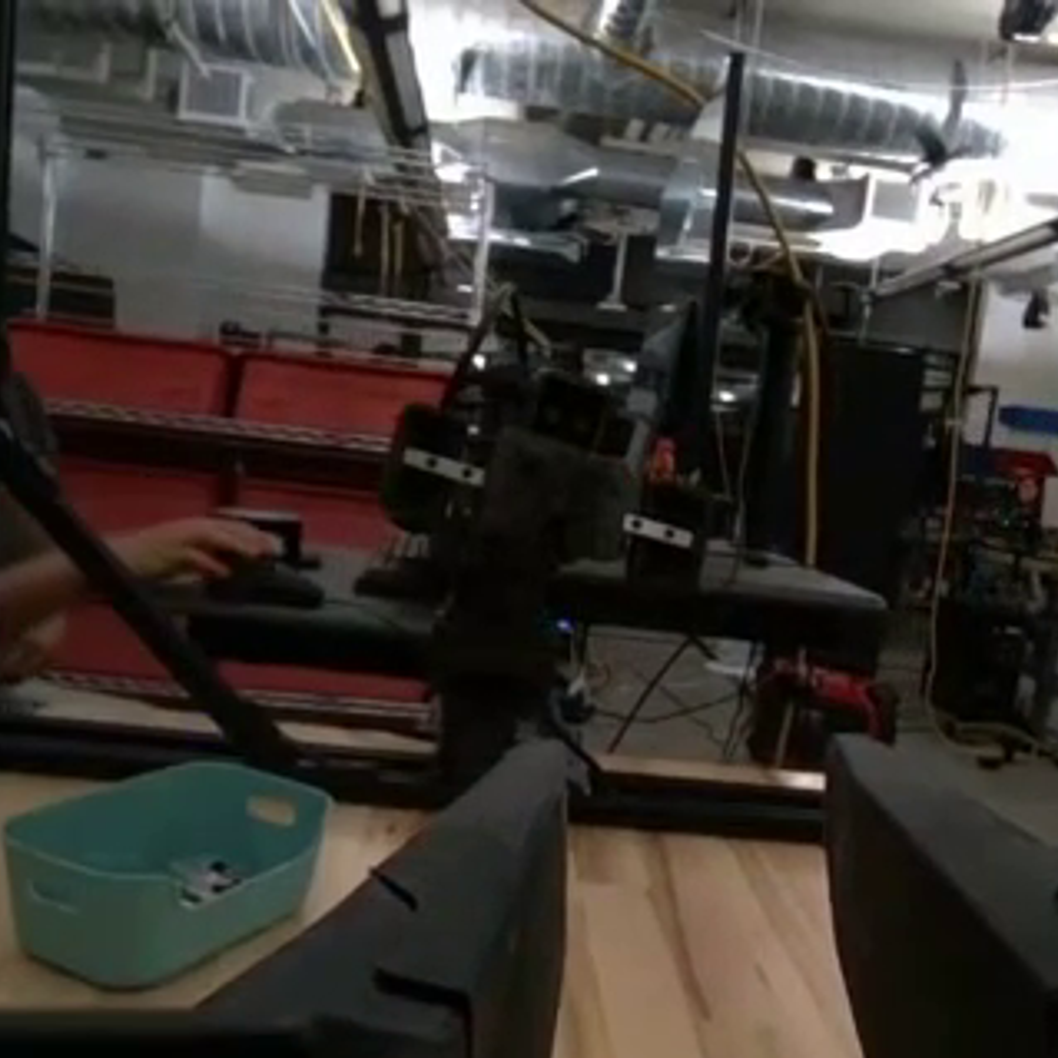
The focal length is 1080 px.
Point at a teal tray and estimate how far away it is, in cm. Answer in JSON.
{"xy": [124, 917], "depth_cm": 46.6}
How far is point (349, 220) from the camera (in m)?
4.694
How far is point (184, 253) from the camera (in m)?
4.608
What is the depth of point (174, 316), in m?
4.642
